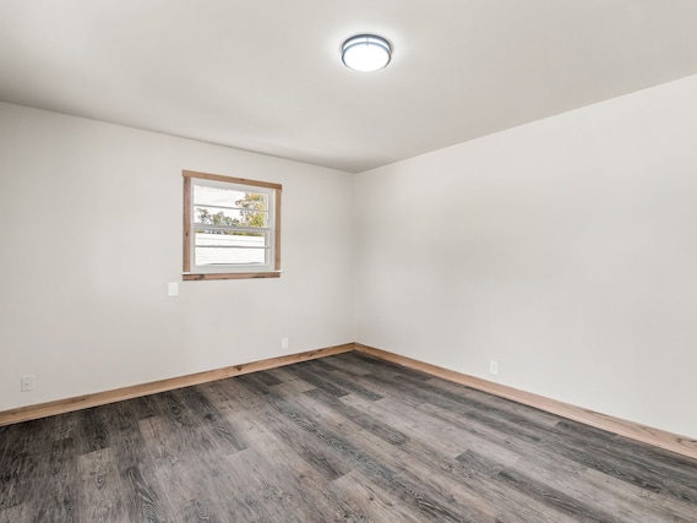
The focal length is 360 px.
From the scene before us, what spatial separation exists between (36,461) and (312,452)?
1815mm

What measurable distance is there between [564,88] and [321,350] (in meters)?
3.96

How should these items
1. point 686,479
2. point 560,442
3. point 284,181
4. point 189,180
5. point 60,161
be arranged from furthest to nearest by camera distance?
point 284,181, point 189,180, point 60,161, point 560,442, point 686,479

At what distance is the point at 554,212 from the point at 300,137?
8.36 feet

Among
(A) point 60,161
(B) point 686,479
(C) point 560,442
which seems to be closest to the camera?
(B) point 686,479

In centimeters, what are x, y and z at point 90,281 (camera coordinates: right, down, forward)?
(-232, 18, 332)

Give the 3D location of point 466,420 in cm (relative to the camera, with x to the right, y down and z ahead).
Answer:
(98, 132, 299)

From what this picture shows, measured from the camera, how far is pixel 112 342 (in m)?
3.42

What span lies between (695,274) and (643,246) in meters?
0.35

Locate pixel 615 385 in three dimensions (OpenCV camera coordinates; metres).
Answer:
(2.07, 0.96, 2.77)

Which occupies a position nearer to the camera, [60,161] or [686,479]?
[686,479]

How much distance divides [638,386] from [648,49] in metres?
2.29

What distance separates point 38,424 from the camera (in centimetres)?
296

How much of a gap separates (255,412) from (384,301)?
7.49 feet

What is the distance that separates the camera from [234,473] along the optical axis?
7.52ft

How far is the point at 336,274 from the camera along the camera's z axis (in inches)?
204

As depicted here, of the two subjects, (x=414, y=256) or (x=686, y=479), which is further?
(x=414, y=256)

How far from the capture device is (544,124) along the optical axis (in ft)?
10.6

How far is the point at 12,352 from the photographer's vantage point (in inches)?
118

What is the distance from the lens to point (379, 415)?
3.11 metres

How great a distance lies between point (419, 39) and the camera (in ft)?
6.78

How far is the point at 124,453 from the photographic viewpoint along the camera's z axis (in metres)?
2.53

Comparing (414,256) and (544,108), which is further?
(414,256)
